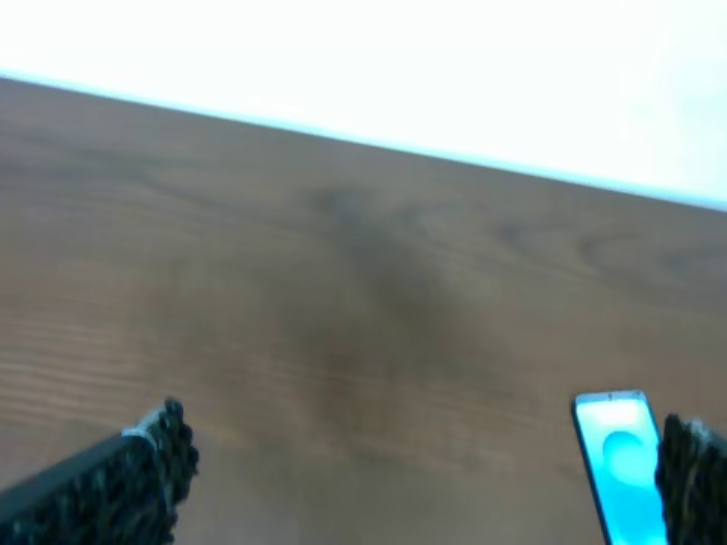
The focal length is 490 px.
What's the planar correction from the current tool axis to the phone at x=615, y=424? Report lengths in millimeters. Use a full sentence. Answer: The sideways and vertical offset from the gripper's axis to the phone at x=615, y=424 is 165 mm right and 240 mm down.
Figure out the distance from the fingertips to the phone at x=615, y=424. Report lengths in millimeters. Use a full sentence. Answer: The distance separating the phone at x=615, y=424 from the fingertips is 391 mm.
